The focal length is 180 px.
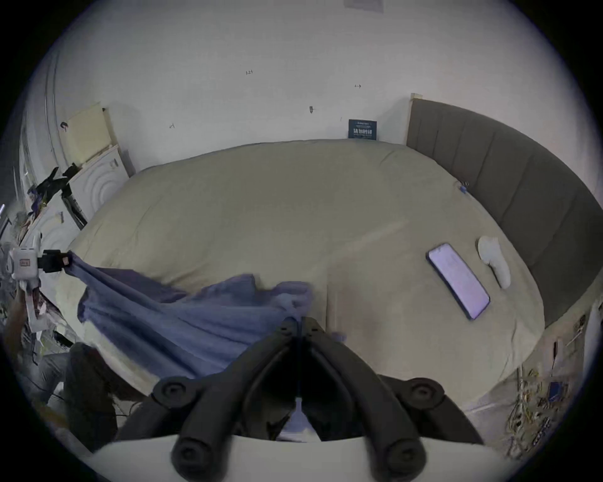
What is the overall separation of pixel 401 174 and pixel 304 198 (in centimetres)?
35.7

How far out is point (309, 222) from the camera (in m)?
0.38

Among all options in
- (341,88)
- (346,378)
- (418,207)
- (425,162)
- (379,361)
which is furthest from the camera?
(341,88)

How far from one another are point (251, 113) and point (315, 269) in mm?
1045

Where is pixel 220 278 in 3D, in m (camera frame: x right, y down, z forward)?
(-0.145, 0.067, 0.296)

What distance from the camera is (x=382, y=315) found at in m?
0.24

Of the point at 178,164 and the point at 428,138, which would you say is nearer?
the point at 428,138

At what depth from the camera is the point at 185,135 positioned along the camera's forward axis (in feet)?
3.05

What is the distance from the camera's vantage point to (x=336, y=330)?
23.0 cm

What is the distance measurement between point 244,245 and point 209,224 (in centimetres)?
13.5

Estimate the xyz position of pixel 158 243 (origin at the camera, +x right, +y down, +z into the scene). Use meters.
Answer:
(-0.375, 0.004, 0.372)

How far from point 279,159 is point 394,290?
2.126 feet

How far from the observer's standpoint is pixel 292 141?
3.020 ft

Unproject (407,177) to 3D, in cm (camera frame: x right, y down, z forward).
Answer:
(34.6, -21.0, 49.7)

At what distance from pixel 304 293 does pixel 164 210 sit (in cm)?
54.6

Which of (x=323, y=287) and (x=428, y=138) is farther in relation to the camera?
(x=428, y=138)

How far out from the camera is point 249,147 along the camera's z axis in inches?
35.92

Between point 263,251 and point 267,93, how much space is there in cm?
98.5

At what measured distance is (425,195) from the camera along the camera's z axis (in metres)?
0.42

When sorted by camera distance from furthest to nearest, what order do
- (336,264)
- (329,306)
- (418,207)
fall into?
(418,207) > (336,264) > (329,306)

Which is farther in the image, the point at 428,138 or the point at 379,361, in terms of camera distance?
the point at 428,138

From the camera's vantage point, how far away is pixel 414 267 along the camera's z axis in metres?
0.28

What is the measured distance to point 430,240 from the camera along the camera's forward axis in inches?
12.51
